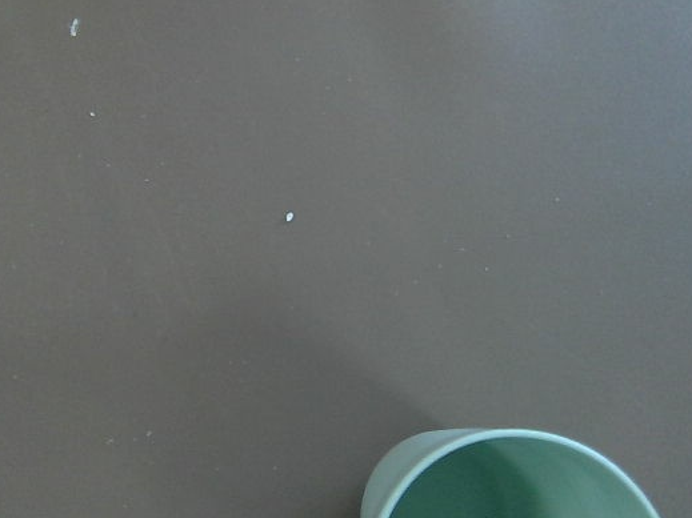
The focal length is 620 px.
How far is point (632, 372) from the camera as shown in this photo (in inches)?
10.02

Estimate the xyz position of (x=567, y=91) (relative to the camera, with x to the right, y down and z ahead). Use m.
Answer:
(0.095, -0.072, 0.267)

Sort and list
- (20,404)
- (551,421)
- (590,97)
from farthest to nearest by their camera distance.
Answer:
(590,97)
(551,421)
(20,404)

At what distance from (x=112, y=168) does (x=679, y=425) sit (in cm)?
24.6

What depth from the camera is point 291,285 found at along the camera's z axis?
0.785 ft

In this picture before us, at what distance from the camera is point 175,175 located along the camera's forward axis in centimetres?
23.8

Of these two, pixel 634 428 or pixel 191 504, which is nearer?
pixel 191 504

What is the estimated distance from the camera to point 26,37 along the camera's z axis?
0.777ft

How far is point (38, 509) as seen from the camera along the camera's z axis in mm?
216

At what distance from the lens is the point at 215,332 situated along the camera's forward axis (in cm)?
23.3

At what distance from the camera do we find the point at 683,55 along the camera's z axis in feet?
0.910

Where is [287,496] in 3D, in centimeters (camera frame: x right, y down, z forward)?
(-2.2, 8.7, 22.9)

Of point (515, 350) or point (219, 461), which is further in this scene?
point (515, 350)

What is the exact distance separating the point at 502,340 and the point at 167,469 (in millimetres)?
136

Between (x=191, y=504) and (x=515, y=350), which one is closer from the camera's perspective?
(x=191, y=504)

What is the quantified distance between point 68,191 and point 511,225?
175 millimetres

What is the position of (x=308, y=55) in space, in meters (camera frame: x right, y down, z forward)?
(-0.015, -0.084, 0.252)

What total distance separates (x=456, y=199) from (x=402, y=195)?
23mm

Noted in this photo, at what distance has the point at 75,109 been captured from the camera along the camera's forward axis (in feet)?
0.774

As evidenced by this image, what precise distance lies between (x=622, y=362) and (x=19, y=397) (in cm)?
23.1

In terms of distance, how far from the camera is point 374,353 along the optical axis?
240 mm

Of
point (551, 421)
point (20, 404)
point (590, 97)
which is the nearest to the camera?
point (20, 404)

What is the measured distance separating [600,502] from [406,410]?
0.072 metres
